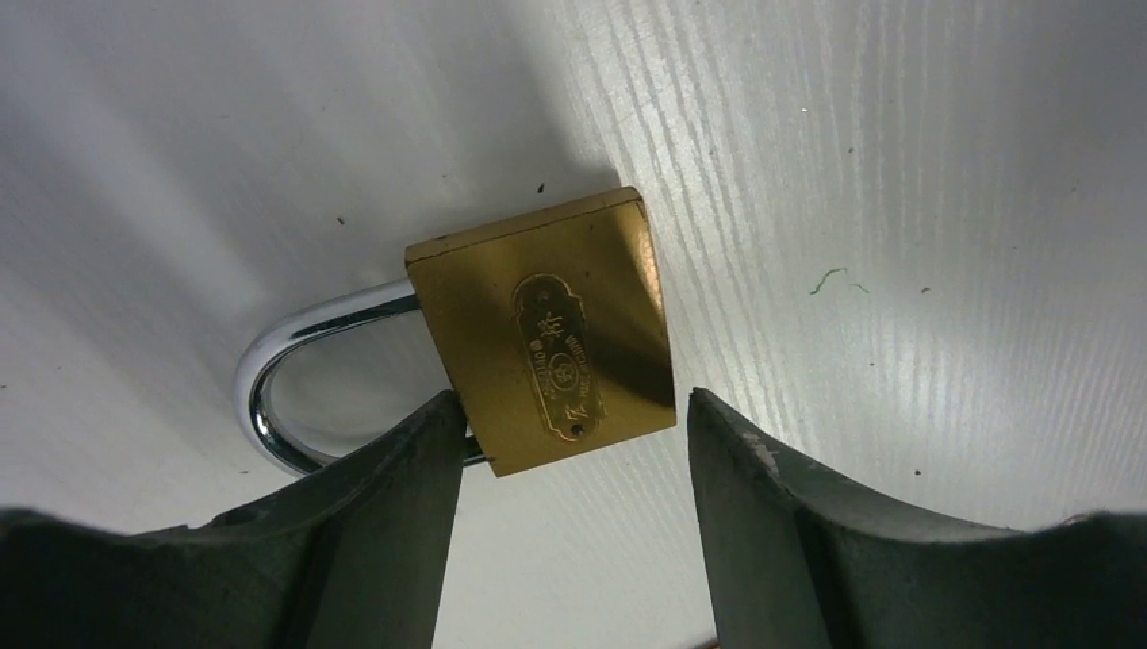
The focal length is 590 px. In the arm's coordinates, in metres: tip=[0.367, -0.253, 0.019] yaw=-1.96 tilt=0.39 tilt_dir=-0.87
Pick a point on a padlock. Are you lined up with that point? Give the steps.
Padlock: pixel (549, 353)
Going straight down, the gripper lands at: (575, 399)
Offset right in the image ≈ -0.007 m
Offset up in the image ≈ 0.021 m
Image right, in the arm's axes = (cos(yaw), sin(yaw)) = (cos(-1.96), sin(-1.96)) = (-0.379, -0.925)
Image up, in the arm's axes = (-sin(yaw), cos(yaw)) = (0.925, -0.379)
Move = offset right * image right + offset up * image up = -0.007 * (-0.379, -0.925) + 0.021 * (0.925, -0.379) = (0.022, -0.001) m
New position = tip + move = (0.367, -0.253) + (0.022, -0.001) = (0.389, -0.254) m
Distance to move = sqrt(0.022^2 + (-0.001)^2) = 0.022 m
Lined up (within 0.02 m)? 0.022 >= 0.02, so no
